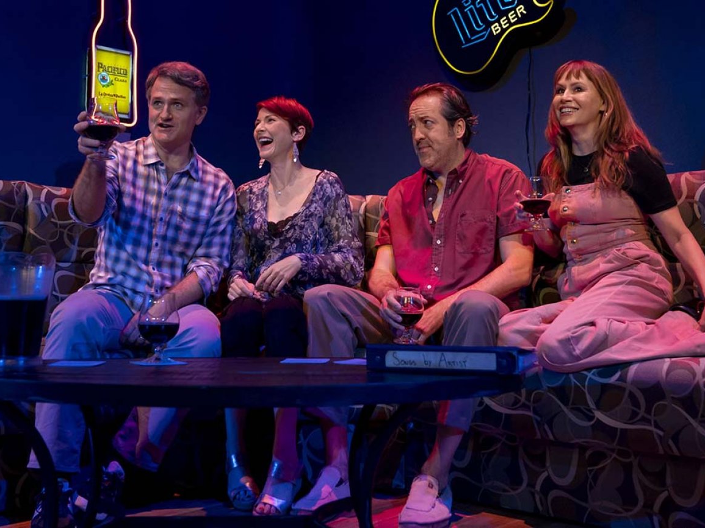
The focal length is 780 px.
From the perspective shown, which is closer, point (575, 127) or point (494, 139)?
point (575, 127)

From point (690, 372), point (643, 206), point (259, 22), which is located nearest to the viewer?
point (690, 372)

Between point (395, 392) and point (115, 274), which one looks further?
point (115, 274)

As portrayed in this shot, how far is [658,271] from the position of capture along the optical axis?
2.34m

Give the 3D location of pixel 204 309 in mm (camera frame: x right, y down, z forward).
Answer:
(-468, 144, 2475)

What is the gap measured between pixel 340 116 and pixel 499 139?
38.5 inches

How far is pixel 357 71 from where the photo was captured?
394 centimetres

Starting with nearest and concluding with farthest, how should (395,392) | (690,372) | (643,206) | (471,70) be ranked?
1. (395,392)
2. (690,372)
3. (643,206)
4. (471,70)

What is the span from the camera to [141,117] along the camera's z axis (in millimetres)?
3565

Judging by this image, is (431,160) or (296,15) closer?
(431,160)

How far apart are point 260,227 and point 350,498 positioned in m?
1.41

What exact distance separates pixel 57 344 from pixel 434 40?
2.19 meters

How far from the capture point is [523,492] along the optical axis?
2.24 meters

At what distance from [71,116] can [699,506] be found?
2.79 meters

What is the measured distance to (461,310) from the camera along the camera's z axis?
7.21ft

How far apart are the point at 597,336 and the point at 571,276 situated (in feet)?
1.54

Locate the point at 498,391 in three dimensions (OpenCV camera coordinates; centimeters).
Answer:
(25, 21, 131)

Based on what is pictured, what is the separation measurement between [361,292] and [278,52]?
2074mm

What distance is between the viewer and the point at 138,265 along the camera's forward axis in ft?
8.50

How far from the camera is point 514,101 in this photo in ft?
10.9

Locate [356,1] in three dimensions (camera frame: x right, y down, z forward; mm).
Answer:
(19, -1332, 3957)

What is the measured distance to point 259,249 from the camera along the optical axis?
2.85 meters

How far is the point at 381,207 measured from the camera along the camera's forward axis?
10.4 feet
